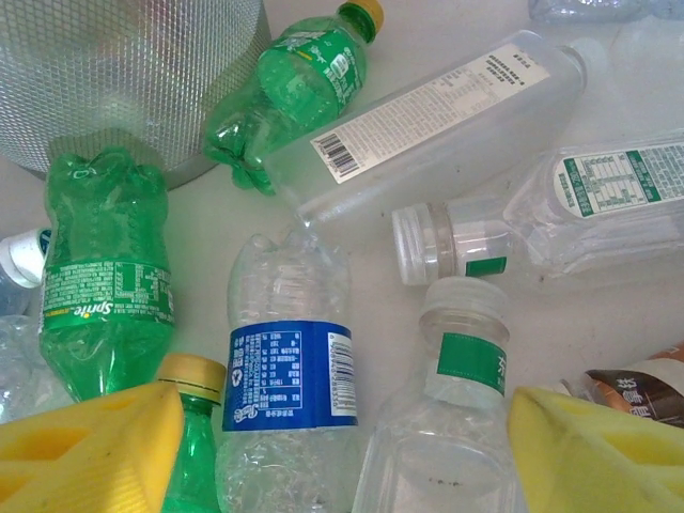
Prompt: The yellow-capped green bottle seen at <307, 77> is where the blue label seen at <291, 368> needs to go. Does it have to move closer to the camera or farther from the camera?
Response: farther

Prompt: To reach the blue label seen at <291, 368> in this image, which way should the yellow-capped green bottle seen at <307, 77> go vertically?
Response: down

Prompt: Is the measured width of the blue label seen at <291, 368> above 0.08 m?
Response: no

